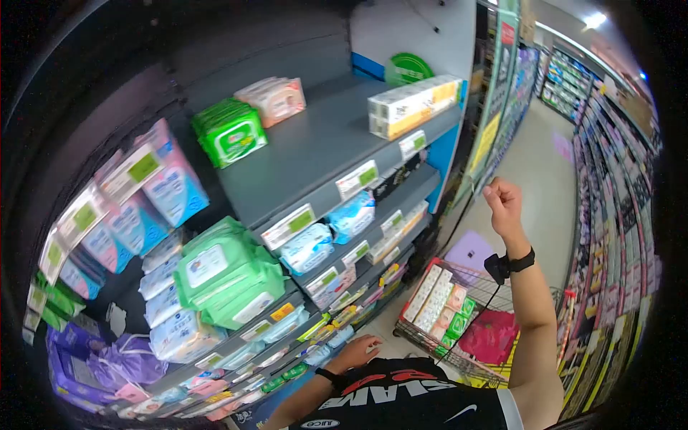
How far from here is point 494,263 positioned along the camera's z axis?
0.324 meters

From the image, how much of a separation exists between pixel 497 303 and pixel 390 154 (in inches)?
41.61

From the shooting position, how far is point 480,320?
2.704ft

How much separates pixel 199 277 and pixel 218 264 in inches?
1.95

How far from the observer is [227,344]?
0.390 meters

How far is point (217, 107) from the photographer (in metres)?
0.455

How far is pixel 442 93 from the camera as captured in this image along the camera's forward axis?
15.38 inches

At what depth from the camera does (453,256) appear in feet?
3.849

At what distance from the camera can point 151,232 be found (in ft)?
0.952

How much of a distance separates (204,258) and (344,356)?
1.406 feet

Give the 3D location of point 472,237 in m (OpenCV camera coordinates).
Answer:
(0.930, 0.211, 1.238)

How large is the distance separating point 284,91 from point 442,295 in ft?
3.268

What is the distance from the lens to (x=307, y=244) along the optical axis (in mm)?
457

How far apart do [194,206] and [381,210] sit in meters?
0.456

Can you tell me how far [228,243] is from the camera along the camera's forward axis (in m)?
0.389

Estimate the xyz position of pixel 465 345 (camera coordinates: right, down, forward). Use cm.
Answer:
(65.4, 68.8, 76.9)

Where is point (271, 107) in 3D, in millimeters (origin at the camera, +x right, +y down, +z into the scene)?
(-134, -218, 441)
